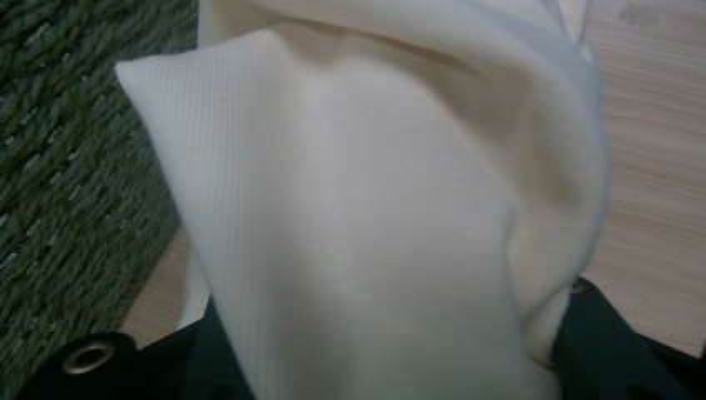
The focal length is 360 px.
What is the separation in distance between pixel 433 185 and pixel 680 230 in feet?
0.646

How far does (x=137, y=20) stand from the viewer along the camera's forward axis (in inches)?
4.82

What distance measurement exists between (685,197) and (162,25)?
0.262 m

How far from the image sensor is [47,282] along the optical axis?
0.398 feet

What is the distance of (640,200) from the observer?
0.191 m

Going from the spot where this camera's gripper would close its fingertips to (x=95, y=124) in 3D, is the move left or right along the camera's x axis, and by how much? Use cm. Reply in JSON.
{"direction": "left", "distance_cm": 9.4}

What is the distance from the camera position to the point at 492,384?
54 mm

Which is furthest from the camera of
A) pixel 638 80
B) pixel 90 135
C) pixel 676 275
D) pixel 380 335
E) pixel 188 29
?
pixel 638 80

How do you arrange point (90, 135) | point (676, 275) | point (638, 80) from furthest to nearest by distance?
point (638, 80), point (676, 275), point (90, 135)

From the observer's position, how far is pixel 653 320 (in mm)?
164

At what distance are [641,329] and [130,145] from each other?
0.231 meters

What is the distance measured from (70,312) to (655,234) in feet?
0.870

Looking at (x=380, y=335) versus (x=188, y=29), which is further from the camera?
(x=188, y=29)

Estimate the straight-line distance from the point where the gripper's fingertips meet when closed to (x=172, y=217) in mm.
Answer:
117

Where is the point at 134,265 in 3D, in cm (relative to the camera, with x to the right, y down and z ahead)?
(-9.7, 2.9, 16.0)

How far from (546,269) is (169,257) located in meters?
0.172

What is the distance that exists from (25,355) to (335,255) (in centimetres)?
13.2

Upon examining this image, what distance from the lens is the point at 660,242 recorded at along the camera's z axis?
180 millimetres

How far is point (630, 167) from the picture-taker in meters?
0.200

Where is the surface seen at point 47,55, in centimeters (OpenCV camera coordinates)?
(-8.4, -3.9, 9.9)

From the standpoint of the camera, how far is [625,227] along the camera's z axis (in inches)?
7.25

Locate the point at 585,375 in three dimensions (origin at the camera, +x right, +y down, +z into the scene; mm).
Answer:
(35, 27, 54)

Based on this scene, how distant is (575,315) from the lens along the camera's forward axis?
0.064 m

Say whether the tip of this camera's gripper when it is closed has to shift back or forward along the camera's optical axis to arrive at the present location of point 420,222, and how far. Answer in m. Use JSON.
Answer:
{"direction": "back", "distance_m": 0.053}

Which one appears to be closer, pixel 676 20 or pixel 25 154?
pixel 25 154

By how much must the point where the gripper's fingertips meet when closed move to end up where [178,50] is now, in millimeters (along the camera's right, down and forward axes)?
(-79, -67, 33)

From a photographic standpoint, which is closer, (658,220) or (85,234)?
(85,234)
